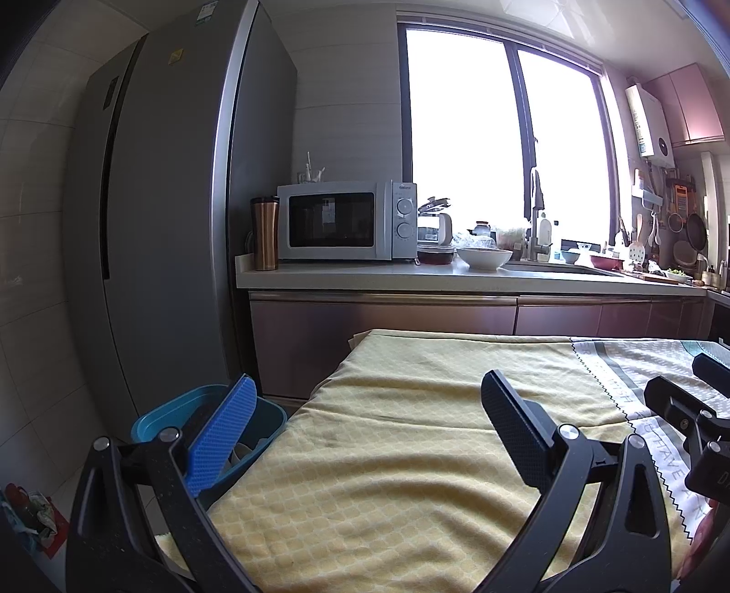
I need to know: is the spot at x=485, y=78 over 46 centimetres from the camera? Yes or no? yes
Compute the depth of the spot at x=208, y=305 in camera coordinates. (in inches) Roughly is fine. 24 inches
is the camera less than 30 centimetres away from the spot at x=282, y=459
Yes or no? yes
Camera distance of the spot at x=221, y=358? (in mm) 642 millimetres
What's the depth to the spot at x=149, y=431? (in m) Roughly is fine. 0.27 metres
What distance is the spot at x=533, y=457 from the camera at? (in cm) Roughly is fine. 6 centimetres
